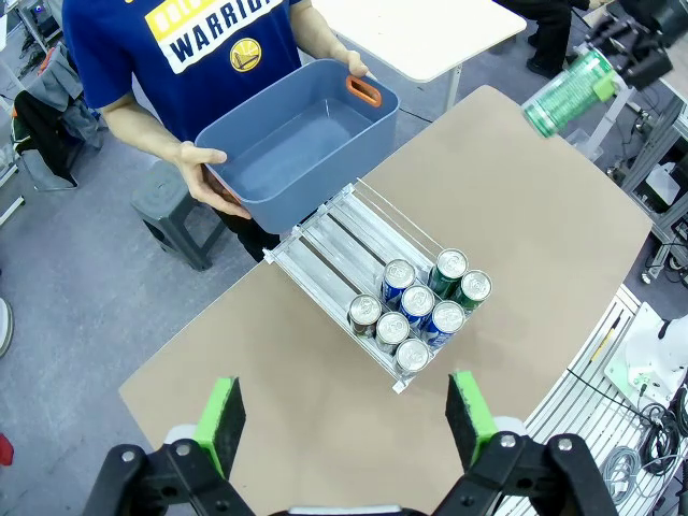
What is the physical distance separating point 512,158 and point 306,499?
0.859 m

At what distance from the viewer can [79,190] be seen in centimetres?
199.7

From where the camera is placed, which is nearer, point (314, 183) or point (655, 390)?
point (314, 183)

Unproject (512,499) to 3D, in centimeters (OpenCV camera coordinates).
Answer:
(36.8, 52.8, 68.8)

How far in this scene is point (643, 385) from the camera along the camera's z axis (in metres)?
0.707

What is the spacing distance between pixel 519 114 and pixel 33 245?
2.614 m

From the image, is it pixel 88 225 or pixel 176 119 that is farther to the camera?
pixel 88 225

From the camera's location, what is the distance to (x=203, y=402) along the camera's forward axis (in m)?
0.683

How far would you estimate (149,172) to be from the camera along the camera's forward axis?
4.869ft

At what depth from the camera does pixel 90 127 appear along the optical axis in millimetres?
1959

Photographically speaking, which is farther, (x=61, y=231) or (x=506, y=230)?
(x=61, y=231)

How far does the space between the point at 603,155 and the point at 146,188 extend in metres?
2.479

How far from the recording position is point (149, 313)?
168.0 cm

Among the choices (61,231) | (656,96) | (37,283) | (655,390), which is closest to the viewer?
(655,390)

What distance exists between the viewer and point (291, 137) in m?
0.643

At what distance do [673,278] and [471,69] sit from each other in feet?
5.882

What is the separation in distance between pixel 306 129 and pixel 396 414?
1.744ft

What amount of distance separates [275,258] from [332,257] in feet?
0.381

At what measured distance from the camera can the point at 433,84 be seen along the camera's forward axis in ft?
7.153

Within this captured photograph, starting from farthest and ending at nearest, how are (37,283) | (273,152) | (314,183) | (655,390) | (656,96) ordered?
1. (656,96)
2. (37,283)
3. (655,390)
4. (273,152)
5. (314,183)

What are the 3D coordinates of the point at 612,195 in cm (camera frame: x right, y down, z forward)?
(67.0, -16.5, 80.5)

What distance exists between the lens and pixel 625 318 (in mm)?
819

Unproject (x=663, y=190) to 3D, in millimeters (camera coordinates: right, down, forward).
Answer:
(1627, -358, 1482)
